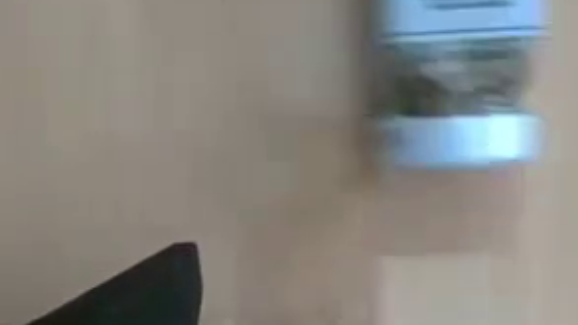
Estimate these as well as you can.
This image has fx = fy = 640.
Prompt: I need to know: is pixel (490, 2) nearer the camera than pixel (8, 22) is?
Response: Yep

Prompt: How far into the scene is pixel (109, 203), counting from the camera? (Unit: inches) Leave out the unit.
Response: 8.4

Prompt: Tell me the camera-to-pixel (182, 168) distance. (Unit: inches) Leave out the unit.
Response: 8.4

